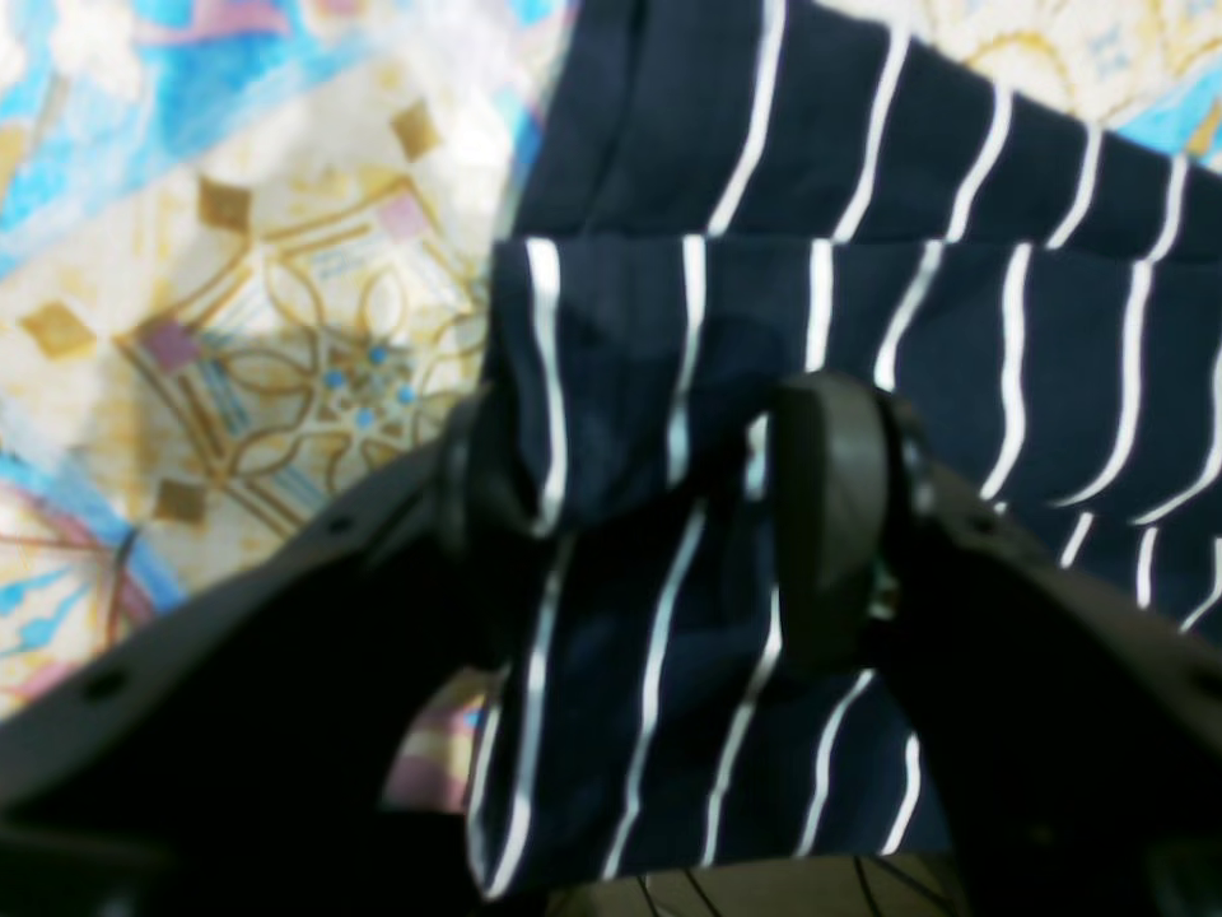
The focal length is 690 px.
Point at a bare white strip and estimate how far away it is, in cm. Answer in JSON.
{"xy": [1015, 329], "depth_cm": 14.2}
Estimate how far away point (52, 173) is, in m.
0.108
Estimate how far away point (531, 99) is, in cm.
12.6
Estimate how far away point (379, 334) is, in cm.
12.8
